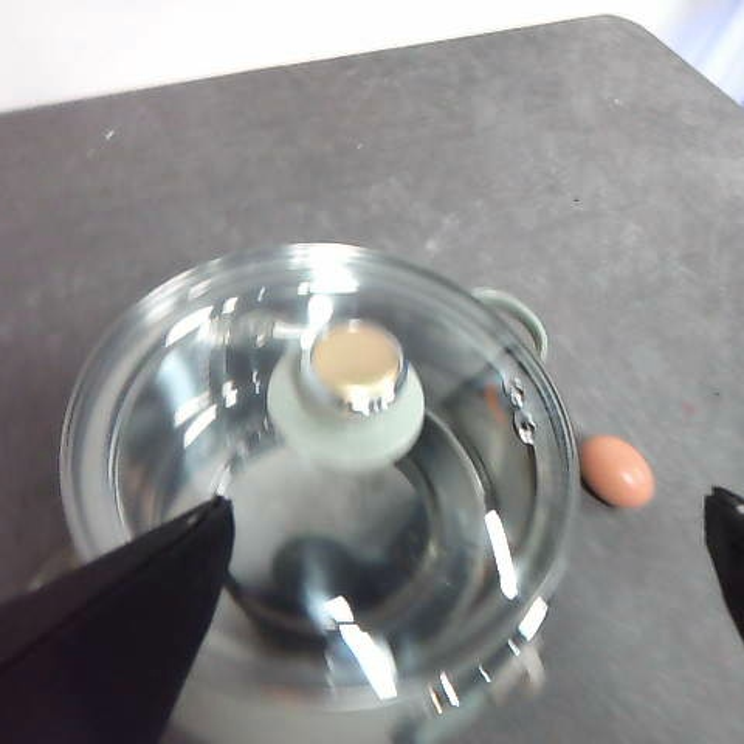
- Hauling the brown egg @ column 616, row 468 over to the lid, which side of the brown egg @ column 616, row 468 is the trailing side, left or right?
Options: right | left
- right
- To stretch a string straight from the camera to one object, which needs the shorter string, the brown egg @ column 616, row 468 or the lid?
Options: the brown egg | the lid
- the lid
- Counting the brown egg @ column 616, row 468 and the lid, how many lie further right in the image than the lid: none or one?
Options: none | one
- one
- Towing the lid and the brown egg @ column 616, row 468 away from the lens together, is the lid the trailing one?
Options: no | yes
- yes
